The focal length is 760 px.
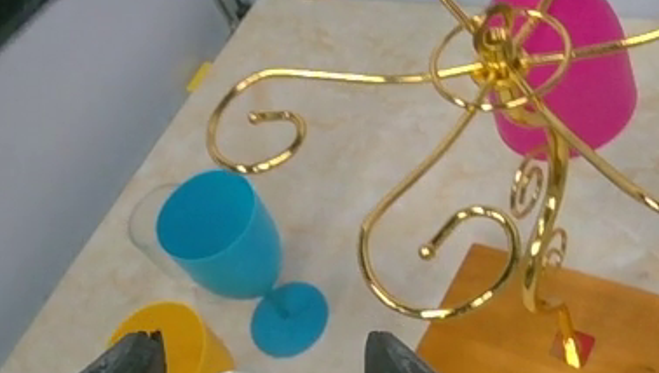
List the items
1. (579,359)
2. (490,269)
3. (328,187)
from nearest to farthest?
(579,359), (490,269), (328,187)

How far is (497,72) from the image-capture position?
32.0 cm

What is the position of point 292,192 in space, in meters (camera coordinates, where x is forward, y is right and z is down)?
(0.763, -0.039, 0.007)

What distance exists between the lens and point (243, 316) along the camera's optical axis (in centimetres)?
69.0

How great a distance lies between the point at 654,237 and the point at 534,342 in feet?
0.434

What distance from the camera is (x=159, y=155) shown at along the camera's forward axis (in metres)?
0.867

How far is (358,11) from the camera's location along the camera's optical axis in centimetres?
89.4

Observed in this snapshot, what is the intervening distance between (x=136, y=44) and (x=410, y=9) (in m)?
0.326

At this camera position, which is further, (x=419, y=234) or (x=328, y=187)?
(x=328, y=187)

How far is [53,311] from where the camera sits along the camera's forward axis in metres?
0.781

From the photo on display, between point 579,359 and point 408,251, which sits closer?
point 579,359

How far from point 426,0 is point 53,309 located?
0.528 metres

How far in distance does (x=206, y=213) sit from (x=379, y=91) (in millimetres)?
293

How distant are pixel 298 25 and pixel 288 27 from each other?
0.015 m

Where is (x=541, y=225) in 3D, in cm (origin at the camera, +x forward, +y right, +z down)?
(42.2, 11.6, 2.2)

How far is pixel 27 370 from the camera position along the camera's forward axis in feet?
2.441

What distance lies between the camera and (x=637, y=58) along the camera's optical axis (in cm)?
71.0

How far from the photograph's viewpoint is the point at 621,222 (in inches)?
24.30

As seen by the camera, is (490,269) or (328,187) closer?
(490,269)

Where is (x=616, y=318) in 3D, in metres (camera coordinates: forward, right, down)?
(0.550, 0.205, 0.095)

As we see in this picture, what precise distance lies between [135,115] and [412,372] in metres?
0.857

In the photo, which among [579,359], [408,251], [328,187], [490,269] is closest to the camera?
[579,359]

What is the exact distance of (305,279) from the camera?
691mm
